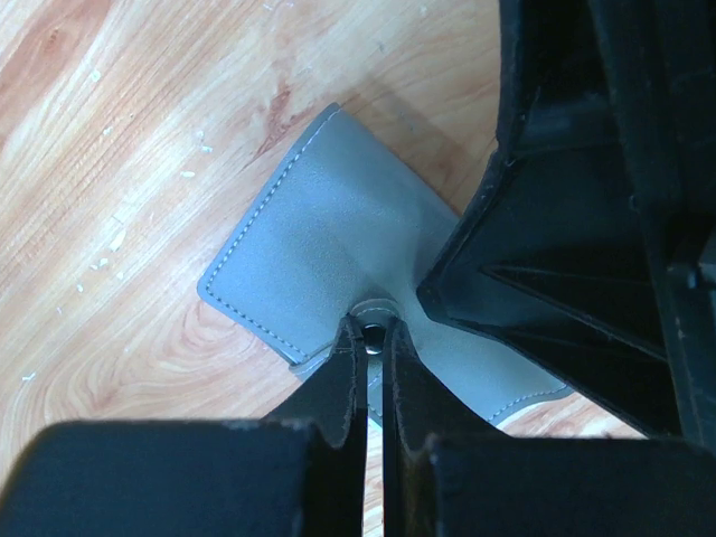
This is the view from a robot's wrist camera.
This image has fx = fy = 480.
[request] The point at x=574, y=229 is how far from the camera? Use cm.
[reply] ~8.6 cm
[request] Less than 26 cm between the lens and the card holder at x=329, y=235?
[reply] Yes
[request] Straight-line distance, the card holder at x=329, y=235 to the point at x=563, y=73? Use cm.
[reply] ~8.8 cm
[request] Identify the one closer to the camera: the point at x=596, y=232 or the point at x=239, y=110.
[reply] The point at x=596, y=232
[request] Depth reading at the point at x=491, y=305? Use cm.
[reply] ~12.2 cm
